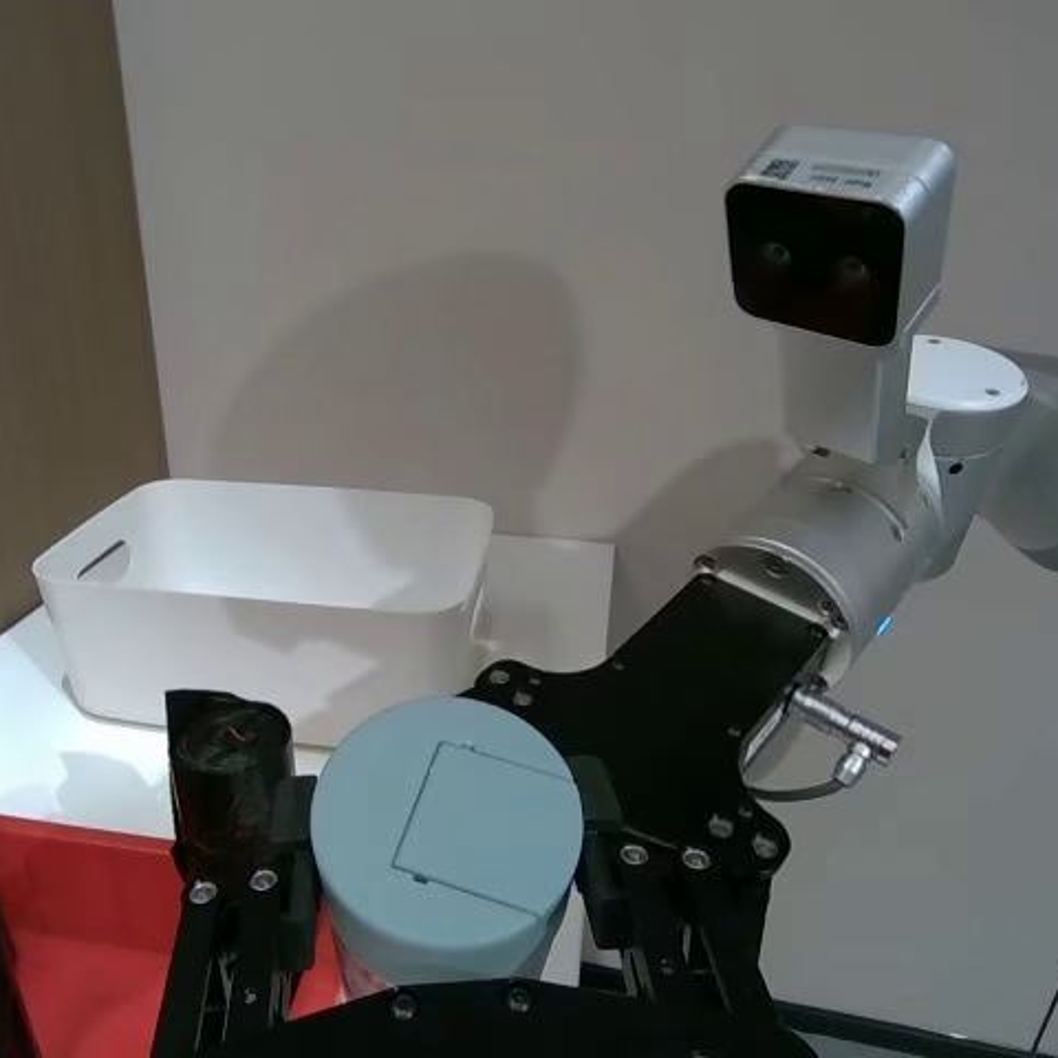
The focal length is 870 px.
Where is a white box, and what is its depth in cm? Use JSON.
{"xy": [250, 611], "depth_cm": 53.8}
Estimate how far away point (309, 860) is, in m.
0.163
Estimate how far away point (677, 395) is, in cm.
80.2
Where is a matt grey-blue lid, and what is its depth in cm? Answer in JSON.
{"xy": [444, 814], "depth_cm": 16.3}
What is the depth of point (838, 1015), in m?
1.025
